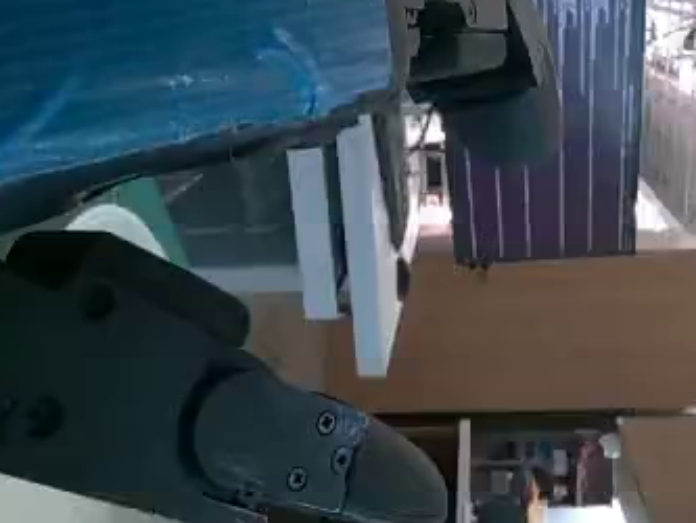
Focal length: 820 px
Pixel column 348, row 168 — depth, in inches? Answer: ~54.0 inches.
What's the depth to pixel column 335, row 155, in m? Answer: ~1.383 meters.
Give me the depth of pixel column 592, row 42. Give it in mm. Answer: ~1473 millimeters.
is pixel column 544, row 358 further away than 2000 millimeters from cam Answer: Yes.
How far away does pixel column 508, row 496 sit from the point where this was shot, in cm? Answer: ~339.6 centimeters.
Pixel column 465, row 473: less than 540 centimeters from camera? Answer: Yes.
